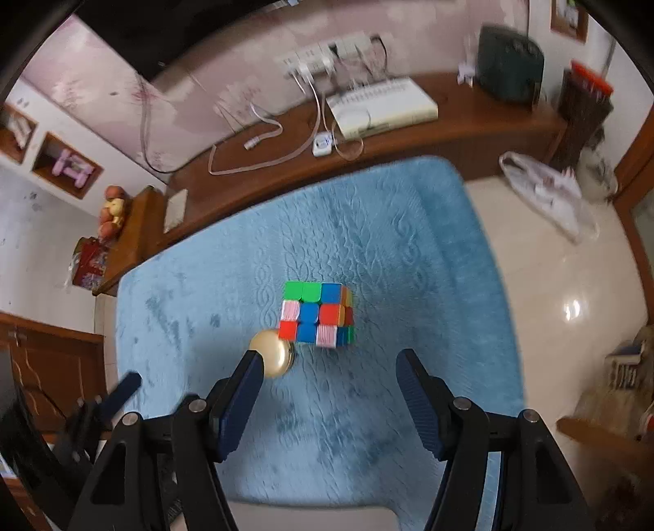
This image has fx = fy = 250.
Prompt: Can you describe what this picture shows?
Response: A colourful puzzle cube rests on a round gold object on a table with a light blue cloth, with black gripper jaws reaching in from below and a wooden shelf holding a white router and cables behind it.

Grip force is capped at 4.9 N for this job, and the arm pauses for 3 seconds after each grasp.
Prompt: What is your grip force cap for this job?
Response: My grip force is capped at 4.9 N.

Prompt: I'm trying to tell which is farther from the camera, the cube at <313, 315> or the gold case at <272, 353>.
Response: gold case

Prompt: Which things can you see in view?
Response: I can see a puzzle cube, a round gold object, a blue cloth, a white router, cables, a plastic bag, a small pink dumbbell and black gripper jaws.

